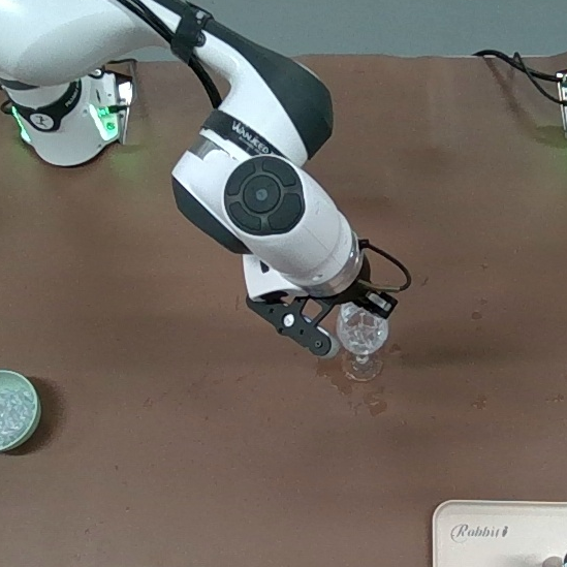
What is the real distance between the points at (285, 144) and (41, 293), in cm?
75.9
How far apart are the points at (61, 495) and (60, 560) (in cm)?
10.0
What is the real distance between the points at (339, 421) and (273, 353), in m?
0.165
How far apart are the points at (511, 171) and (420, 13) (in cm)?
149.6
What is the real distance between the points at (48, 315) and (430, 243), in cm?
68.6
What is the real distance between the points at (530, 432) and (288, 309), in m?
0.527
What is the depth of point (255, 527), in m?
1.051
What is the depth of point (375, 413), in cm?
111.5
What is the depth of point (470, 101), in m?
1.332
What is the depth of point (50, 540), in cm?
105.3
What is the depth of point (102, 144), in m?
1.299
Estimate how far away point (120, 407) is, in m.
1.130
